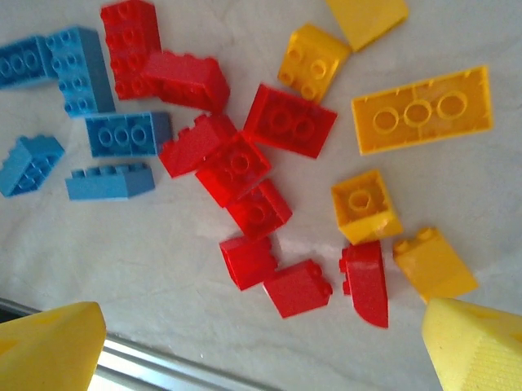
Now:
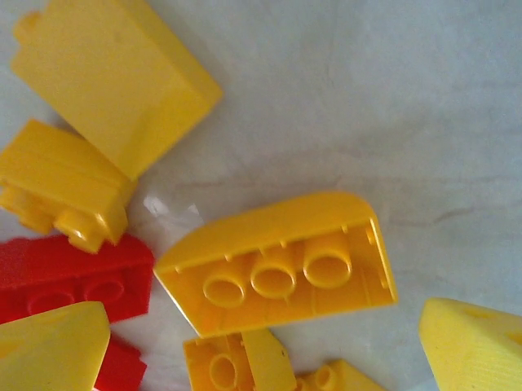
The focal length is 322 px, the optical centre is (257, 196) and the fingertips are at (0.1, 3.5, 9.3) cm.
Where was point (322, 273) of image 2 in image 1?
[447, 109]
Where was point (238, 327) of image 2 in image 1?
[387, 148]
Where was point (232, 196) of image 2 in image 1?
[393, 80]
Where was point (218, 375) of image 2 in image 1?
[357, 200]
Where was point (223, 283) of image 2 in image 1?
[386, 114]
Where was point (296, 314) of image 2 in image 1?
[425, 138]
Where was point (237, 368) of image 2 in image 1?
[372, 194]
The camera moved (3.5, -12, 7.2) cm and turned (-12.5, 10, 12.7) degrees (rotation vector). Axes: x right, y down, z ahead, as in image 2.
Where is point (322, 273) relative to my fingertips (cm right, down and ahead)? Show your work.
Match in image 1: (447, 109)
Lens distortion: small
Without the rotation = (447, 109) rotated by (12.5, -10, -12.7) degrees = (361, 3)
Disparity in y = 3 - 273 = -270 px
Pixels from centre = 3 - 196 = -193 px
Depth = (focal length × move down - pixels from centre × move ahead) / disparity = (322 × (-12) - (-193) × 7.2) / (-270) = (-3864 - (-1389.6)) / (-270) = -2474.4 / (-270) = 9.2 cm
Right of the camera = (x - centre x) × depth / focal length = (322 - 257) × 9.2 / 322 = 1.9 cm
Down from the camera = (y - centre y) × depth / focal length = (273 - 196) × 9.2 / 322 = 2.2 cm
From the fingertips = (right, down, depth) - fingertips = (1.9, 2.2, 9.2) - (0.1, 3.5, 9.3) = (1.8, -1.3, -0.1) cm
Is that point where the fingertips would close? maybe
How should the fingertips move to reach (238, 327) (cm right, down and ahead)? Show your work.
Match in image 1: (387, 148)
Lens distortion: small
Without the rotation = (387, 148) rotated by (12.5, -10, -12.7) degrees = (310, 55)
Disparity in y = 55 - 327 = -272 px
Pixels from centre = 55 - 196 = -141 px
Depth = (focal length × move down - pixels from centre × move ahead) / disparity = (322 × (-12) - (-141) × 7.2) / (-272) = (-3864 - (-1015.2)) / (-272) = -2848.8 / (-272) = 10.5 cm
Right of the camera = (x - centre x) × depth / focal length = (238 - 257) × 10.5 / 322 = -0.6 cm
Down from the camera = (y - centre y) × depth / focal length = (327 - 196) × 10.5 / 322 = 4.3 cm
From the fingertips = (right, down, depth) - fingertips = (-0.6, 4.3, 10.5) - (0.1, 3.5, 9.3) = (-0.7, 0.8, 1.2) cm
Is that point where the fingertips would close? maybe
